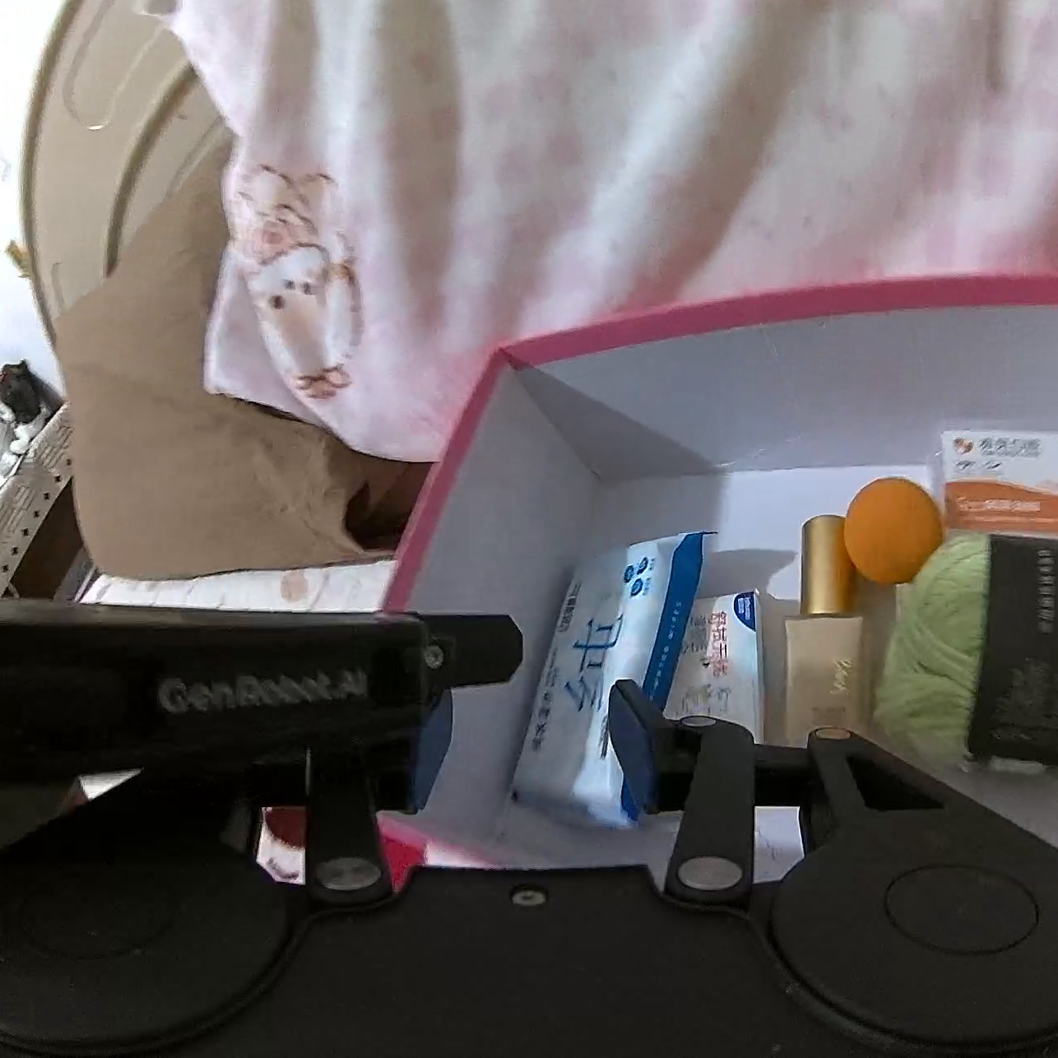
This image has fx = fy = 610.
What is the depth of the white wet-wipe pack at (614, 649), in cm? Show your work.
Physical span ≈ 11.9 cm
Edge pixels: (568, 816), (644, 542)
Span in the image = sqrt((644 - 568)^2 + (816 - 542)^2) = 284 px
Distance = focal length * physical span / span in the image = 610 * 11.9 / 284 = 25.6 cm
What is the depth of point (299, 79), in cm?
21.3
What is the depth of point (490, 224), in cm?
24.7
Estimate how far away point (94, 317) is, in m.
0.514
